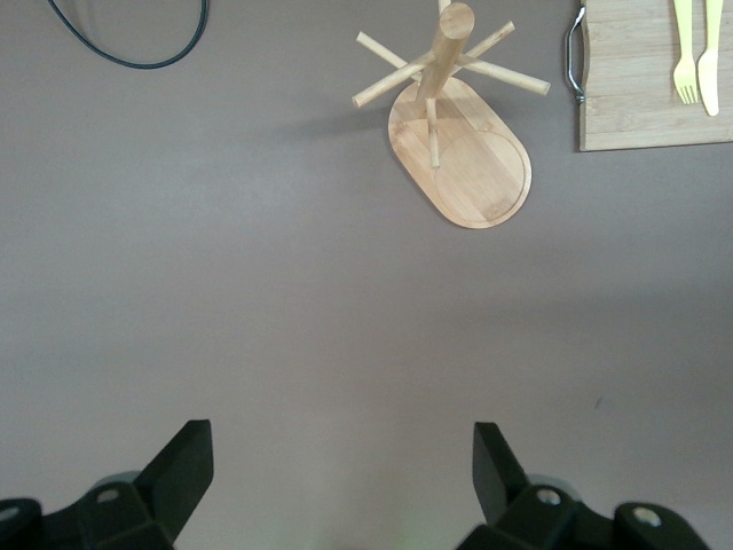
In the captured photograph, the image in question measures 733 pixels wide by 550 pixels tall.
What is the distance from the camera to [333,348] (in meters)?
0.643

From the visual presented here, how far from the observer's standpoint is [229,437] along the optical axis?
26.34 inches

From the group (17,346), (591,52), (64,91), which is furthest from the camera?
(17,346)

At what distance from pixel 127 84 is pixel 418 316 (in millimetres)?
509

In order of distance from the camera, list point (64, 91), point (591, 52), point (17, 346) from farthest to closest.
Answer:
point (17, 346) → point (64, 91) → point (591, 52)

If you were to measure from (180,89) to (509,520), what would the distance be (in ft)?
2.140

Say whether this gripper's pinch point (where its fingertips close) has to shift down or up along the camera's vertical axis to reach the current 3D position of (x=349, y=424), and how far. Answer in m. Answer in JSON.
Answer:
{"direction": "down", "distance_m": 0.153}

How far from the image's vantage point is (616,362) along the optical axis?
635 millimetres

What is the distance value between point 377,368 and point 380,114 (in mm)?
354

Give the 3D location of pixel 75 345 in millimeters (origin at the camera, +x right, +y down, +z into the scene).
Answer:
(-438, 97, 653)

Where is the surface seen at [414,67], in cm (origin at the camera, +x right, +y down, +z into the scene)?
(3.5, -16.9, 35.0)

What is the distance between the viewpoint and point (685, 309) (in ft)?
2.036

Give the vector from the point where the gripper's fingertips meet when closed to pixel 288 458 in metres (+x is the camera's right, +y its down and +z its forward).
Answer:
(-0.114, 0.209, 0.508)

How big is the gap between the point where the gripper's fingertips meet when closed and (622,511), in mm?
94

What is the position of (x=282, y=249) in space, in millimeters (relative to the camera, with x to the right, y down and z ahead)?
(-123, -43, 623)

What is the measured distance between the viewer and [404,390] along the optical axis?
2.132 ft

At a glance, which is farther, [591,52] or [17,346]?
[17,346]

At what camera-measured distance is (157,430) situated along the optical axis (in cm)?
67.1

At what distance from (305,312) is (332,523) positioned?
33.8 centimetres

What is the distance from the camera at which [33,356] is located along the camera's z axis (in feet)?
2.158

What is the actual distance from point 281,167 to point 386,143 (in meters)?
0.147

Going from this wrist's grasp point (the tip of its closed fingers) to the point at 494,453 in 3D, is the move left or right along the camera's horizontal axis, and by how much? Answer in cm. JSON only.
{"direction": "right", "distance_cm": 4.6}

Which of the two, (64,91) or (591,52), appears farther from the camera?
(64,91)

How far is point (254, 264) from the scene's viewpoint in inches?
24.70

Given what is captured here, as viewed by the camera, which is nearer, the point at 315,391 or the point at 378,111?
the point at 378,111

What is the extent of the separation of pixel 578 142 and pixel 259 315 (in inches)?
19.67

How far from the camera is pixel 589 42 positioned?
1.820 feet
